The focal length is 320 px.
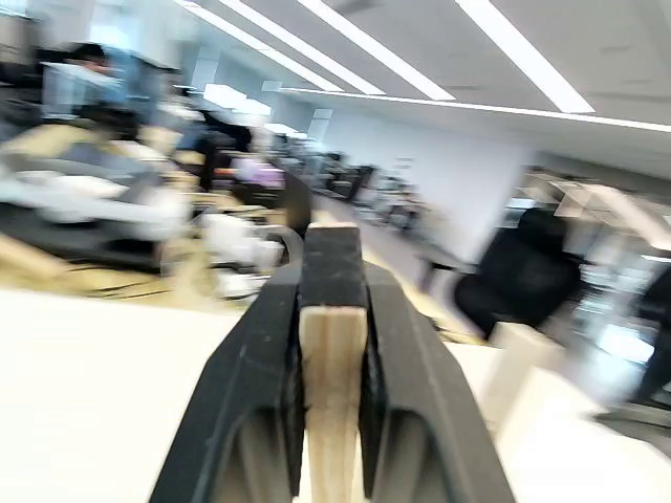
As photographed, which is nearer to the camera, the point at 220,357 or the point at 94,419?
the point at 220,357

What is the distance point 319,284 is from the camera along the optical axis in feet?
0.218

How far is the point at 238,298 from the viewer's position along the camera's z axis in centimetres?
56.4

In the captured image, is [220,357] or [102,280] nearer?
[220,357]

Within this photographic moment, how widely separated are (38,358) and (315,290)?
1.301 ft

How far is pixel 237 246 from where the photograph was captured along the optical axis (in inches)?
25.04

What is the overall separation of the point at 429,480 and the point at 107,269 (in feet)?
1.903

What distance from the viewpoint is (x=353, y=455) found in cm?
7.8

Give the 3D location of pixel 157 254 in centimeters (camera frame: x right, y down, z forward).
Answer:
(-30.9, -0.9, 56.1)

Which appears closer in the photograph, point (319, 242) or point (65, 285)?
point (319, 242)

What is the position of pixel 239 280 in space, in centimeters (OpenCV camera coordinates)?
(-17.3, 3.9, 58.4)

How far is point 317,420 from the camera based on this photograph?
0.239 feet

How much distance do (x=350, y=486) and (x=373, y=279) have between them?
2.24 inches

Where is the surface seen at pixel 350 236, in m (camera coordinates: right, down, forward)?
(0.005, -0.006, 0.084)

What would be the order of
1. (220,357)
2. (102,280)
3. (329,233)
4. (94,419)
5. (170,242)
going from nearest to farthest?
(220,357) → (329,233) → (94,419) → (102,280) → (170,242)

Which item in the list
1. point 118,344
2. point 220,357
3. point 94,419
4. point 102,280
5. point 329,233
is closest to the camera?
point 220,357

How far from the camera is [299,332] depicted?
0.212ft

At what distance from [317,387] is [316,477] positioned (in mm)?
33

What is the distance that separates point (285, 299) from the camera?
0.072 meters

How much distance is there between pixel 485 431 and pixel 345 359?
2.7 centimetres

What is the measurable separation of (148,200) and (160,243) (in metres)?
0.086

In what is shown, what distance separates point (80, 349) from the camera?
0.348 metres

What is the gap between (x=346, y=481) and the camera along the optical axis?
0.084m
